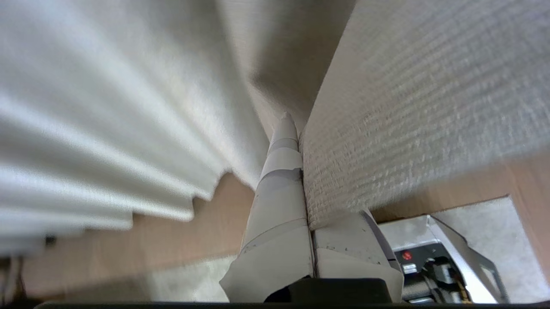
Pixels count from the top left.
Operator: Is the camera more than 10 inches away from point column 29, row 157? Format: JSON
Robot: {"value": true}
